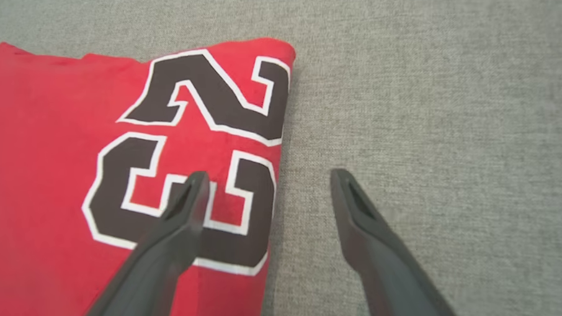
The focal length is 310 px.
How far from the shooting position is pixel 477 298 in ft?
0.370

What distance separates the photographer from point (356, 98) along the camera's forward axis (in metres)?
0.144

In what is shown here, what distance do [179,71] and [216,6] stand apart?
70 millimetres

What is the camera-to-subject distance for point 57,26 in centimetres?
21.7

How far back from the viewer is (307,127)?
0.474 feet

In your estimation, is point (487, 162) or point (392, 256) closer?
point (392, 256)

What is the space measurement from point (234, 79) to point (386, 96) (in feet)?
0.226

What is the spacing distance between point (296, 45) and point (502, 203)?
0.377ft

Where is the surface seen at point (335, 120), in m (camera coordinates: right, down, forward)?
(0.025, -0.017, 0.143)

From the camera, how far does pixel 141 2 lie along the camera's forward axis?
20.3cm

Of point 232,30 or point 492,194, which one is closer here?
point 492,194

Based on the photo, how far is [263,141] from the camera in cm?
12.3

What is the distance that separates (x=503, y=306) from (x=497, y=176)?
4.7cm

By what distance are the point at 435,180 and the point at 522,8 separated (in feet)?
0.310

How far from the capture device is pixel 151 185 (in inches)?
4.54

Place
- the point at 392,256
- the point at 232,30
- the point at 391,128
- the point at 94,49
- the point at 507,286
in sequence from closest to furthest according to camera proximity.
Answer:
the point at 392,256, the point at 507,286, the point at 391,128, the point at 232,30, the point at 94,49

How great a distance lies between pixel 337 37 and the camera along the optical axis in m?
0.158

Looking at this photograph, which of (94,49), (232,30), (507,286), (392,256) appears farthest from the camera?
(94,49)

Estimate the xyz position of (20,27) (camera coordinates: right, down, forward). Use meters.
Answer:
(-0.218, -0.110, 0.232)

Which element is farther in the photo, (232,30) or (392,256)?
(232,30)

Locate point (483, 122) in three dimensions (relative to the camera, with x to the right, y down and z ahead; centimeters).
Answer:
(8.3, -1.5, 13.0)

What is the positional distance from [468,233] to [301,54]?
109mm

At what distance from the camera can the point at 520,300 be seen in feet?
0.361
